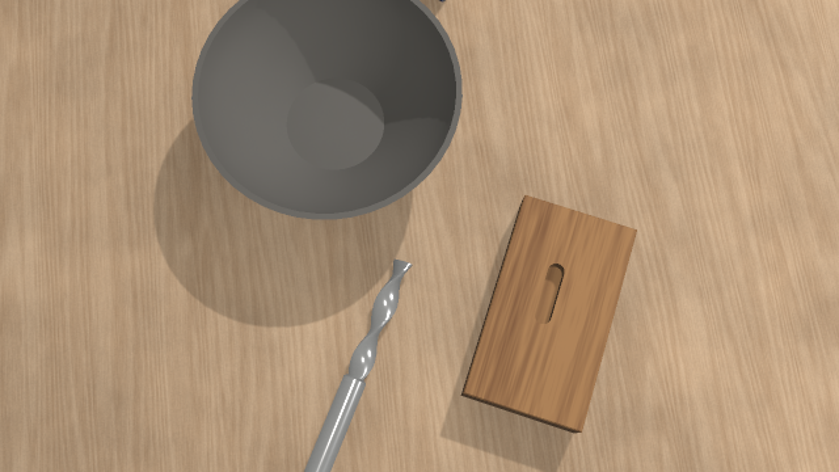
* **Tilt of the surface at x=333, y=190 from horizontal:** 45°
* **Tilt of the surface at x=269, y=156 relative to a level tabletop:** 44°
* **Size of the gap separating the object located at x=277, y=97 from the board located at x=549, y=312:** 0.040 m
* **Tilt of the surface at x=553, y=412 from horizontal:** 0°
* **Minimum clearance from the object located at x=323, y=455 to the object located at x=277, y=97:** 0.029 m
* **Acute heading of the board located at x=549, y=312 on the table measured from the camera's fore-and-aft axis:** 16°
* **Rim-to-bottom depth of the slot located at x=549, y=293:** 0.006 m
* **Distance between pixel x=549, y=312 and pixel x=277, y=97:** 0.150 m
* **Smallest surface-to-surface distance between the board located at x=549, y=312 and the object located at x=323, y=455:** 0.036 m
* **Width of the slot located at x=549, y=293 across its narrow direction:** 0.007 m
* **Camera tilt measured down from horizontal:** 76°
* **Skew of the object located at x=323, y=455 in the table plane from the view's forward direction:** 20°
